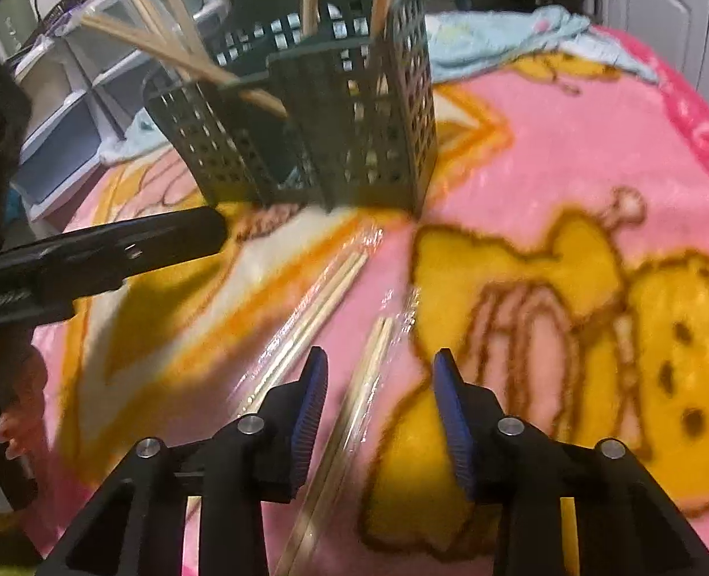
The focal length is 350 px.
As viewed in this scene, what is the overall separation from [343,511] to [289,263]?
0.136 metres

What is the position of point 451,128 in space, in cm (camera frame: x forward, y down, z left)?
(23.9, -12.0, -7.2)

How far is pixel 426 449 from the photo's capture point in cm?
12.9

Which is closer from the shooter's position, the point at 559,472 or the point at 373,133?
the point at 559,472

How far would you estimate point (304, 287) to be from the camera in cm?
19.0

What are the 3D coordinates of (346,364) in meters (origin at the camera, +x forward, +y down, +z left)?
(0.159, 0.035, 0.004)

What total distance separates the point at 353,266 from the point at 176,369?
0.392 ft

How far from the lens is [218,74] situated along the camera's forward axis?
0.515 feet

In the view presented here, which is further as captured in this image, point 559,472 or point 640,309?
point 640,309

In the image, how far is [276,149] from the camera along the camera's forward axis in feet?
0.691

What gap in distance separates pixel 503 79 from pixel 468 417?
317 millimetres

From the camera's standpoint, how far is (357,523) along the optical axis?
118 millimetres

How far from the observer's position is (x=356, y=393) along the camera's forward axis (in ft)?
0.482

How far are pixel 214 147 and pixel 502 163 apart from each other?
190mm

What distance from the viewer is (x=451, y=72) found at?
28.4 cm

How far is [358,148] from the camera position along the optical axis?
0.174 meters

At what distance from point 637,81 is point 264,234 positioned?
0.396 metres

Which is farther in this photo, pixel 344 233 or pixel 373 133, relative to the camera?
pixel 344 233

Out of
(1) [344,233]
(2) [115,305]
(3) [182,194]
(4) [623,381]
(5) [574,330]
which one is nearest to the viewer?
(4) [623,381]

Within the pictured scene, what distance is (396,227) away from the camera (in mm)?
196

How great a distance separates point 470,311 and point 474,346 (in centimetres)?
1.8

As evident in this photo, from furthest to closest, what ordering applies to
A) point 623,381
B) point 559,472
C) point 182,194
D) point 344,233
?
1. point 182,194
2. point 344,233
3. point 623,381
4. point 559,472

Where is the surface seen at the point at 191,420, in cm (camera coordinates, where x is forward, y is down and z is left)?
(16.2, 7.0, 8.6)
